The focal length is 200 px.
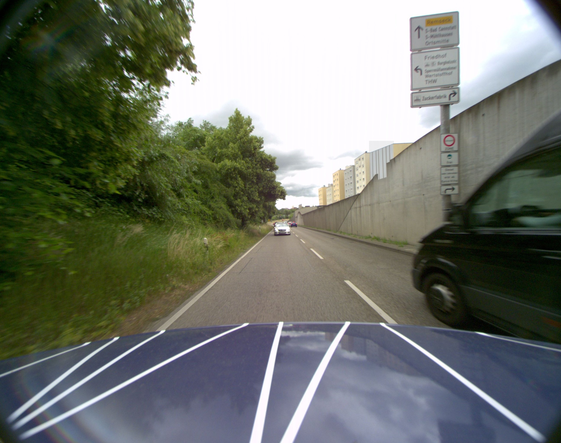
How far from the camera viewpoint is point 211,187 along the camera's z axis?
16.6 metres

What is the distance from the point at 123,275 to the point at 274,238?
16.0m

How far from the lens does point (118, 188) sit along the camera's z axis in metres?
4.07

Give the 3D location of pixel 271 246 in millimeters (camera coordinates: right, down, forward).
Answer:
(-651, 1536, 13346)

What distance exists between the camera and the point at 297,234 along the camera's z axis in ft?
80.4

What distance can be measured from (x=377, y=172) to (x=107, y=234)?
7765cm

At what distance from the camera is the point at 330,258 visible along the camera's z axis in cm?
851

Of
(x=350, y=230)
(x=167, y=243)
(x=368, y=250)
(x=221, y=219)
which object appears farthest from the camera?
(x=350, y=230)

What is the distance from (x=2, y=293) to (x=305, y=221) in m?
50.6

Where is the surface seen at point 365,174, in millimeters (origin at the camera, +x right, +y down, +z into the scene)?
(32123, -18913, 75367)

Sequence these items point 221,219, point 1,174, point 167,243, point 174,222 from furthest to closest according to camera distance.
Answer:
point 221,219, point 174,222, point 167,243, point 1,174

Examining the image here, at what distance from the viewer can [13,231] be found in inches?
114

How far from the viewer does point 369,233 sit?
1374 cm

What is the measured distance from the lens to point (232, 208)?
59.6 feet

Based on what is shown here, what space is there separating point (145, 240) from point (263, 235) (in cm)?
1871

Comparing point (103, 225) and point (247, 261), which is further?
point (247, 261)

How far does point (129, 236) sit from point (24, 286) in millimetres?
3349

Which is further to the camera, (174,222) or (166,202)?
(174,222)

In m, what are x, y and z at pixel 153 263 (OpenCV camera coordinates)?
(-3.24, 1.00, 4.98)

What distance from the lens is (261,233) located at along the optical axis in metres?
25.2

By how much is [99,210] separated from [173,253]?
11.5 ft

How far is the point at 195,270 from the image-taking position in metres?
6.05

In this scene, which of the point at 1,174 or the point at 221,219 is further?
the point at 221,219
